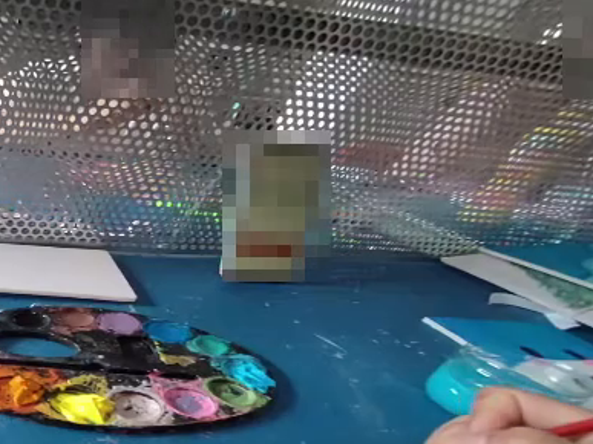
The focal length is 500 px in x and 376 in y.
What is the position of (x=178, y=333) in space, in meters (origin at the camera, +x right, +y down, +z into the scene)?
(-0.069, 0.100, 0.361)

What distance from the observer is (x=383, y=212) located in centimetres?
76.6

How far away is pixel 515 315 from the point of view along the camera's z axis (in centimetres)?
63.6

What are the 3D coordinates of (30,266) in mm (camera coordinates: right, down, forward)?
(-204, 36, 395)

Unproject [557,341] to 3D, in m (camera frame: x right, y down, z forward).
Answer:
(0.208, 0.145, 0.580)

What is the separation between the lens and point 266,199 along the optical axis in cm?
57.0

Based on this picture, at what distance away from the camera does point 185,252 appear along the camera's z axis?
1.800 ft

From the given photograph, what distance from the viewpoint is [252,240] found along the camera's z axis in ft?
1.809

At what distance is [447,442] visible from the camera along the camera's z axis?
0.242 metres

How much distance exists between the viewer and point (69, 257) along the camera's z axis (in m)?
0.440

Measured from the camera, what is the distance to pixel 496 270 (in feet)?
2.422

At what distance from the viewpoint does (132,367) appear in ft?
0.966
